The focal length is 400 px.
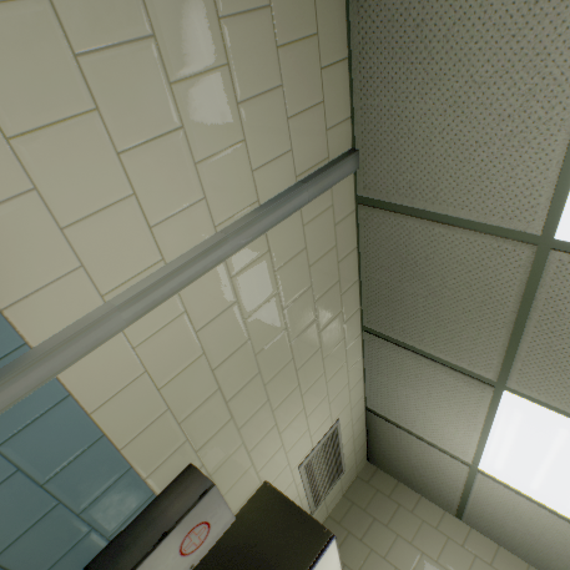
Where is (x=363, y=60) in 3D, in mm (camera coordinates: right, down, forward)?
(354, -983, 1854)

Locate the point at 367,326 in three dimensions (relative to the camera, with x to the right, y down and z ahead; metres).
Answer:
(0.60, 0.31, 2.83)

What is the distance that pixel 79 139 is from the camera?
1182 millimetres

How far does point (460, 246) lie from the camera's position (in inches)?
78.3

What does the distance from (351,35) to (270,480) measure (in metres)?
2.56

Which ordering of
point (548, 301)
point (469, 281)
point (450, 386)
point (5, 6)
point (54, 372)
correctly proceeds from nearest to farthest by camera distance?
point (5, 6) → point (54, 372) → point (548, 301) → point (469, 281) → point (450, 386)

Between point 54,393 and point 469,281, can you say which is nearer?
point 54,393

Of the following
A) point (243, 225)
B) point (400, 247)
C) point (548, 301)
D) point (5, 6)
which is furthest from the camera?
point (400, 247)

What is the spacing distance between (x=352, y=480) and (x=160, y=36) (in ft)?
13.0

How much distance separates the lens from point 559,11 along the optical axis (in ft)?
4.33

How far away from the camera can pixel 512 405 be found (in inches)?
90.5

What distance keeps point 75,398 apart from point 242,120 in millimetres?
1171

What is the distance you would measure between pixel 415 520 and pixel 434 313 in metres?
2.40

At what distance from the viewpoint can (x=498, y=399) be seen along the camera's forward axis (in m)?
2.36

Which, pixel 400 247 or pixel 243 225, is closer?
pixel 243 225

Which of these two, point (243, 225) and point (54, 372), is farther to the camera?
point (243, 225)

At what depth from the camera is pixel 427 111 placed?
1.77 metres

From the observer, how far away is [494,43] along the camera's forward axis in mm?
1482

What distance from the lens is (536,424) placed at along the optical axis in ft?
7.35

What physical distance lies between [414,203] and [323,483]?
2507 mm

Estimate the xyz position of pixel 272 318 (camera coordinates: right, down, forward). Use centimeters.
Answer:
(-6, 18, 208)

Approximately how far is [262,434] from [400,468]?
6.54 feet

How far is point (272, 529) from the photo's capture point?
7.36 feet
